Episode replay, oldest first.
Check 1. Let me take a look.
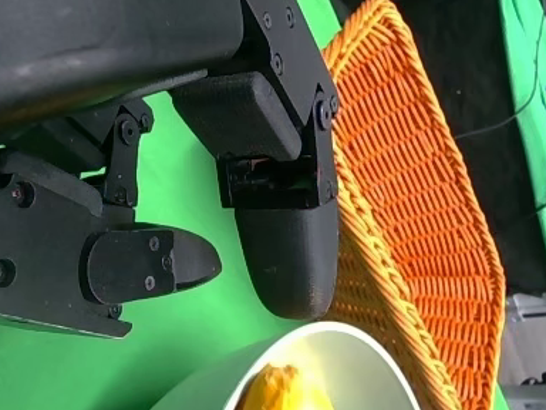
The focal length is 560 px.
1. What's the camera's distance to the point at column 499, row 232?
The point at column 499, row 232 is at a depth of 97.9 centimetres.
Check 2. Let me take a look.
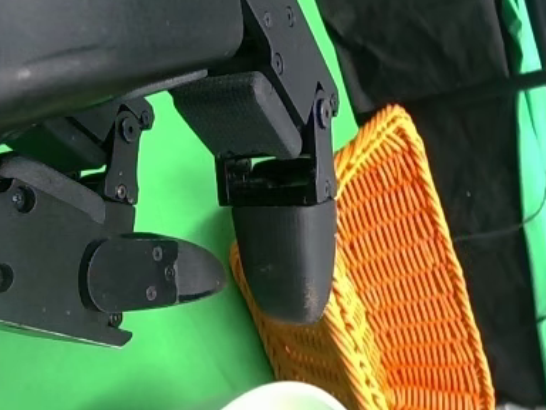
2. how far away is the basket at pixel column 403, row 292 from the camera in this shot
In this image, the depth of the basket at pixel column 403, row 292 is roughly 45.9 centimetres.
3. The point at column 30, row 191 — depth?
The point at column 30, row 191 lies at roughly 8.8 centimetres from the camera.
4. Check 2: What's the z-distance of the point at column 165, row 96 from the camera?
From where the picture was taken, the point at column 165, row 96 is about 32.0 centimetres away.
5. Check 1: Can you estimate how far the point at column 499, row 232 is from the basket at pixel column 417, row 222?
The point at column 499, row 232 lies at a distance from the basket at pixel column 417, row 222 of about 56.7 centimetres.
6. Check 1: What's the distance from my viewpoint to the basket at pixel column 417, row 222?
Along the camera's viewing axis, the basket at pixel column 417, row 222 is 48.2 centimetres out.
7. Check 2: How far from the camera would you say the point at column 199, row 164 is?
Seen from the camera, the point at column 199, row 164 lies at a depth of 34.0 centimetres.
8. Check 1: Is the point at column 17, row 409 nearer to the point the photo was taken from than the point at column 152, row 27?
no
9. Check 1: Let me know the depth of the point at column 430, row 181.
Measured from the camera, the point at column 430, row 181 is 46.4 centimetres away.
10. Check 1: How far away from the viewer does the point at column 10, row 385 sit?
The depth at the point at column 10, row 385 is 21.6 centimetres.
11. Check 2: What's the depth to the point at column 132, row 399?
The depth of the point at column 132, row 399 is 27.5 centimetres.
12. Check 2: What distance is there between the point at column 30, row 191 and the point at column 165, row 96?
The distance of the point at column 30, row 191 from the point at column 165, row 96 is about 24.1 centimetres.
